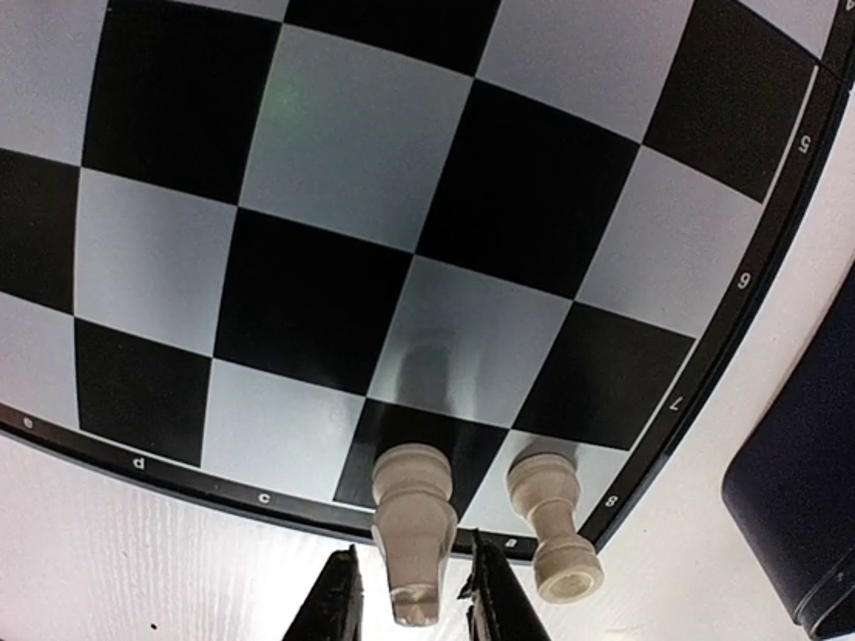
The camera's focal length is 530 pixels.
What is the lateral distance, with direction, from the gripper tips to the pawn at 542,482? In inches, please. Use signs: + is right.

1.1

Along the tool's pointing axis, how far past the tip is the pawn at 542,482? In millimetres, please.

19

